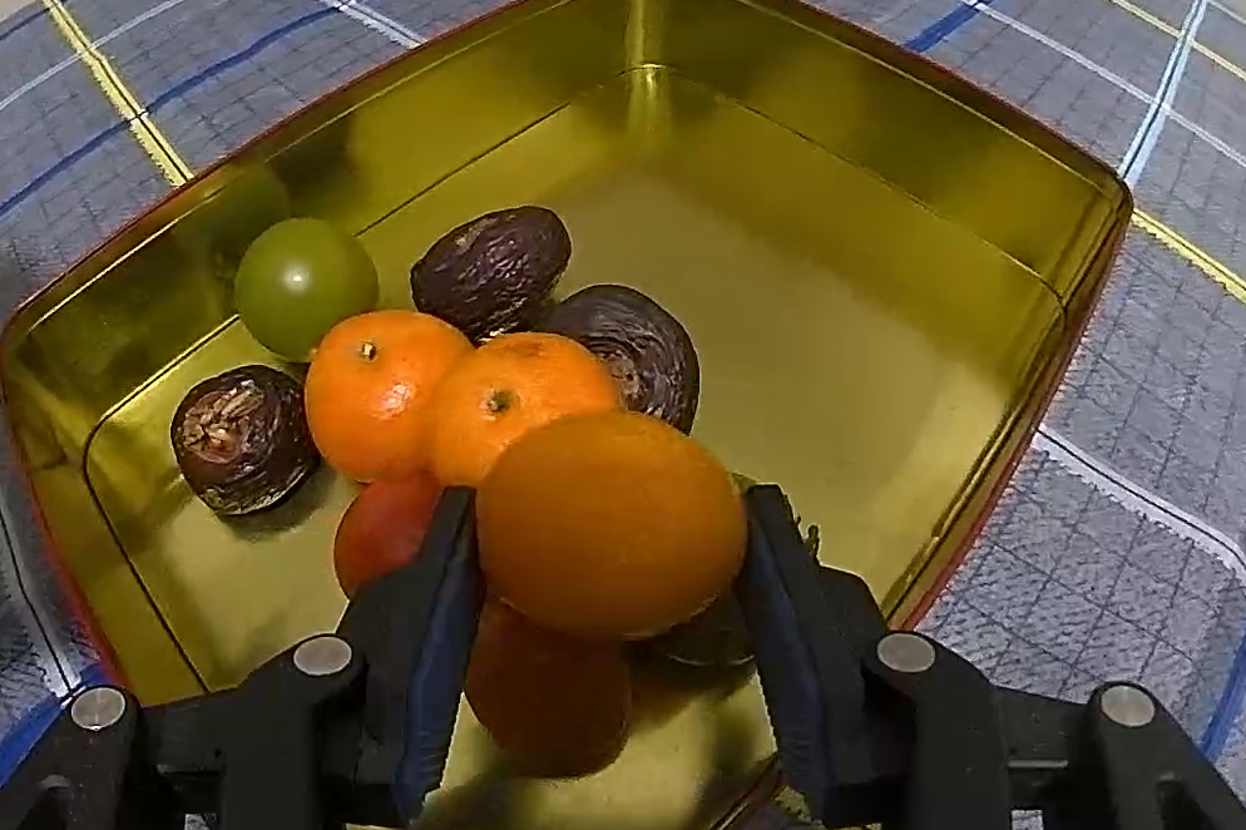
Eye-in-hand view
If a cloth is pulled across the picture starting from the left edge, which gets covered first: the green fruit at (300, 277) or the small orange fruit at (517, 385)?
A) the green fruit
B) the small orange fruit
A
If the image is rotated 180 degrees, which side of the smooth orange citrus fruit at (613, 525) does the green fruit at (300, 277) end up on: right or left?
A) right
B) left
A
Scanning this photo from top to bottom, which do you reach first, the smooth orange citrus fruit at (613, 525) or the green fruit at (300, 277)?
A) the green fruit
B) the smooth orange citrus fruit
A
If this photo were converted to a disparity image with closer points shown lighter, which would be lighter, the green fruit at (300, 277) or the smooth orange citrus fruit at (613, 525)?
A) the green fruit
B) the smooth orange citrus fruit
B
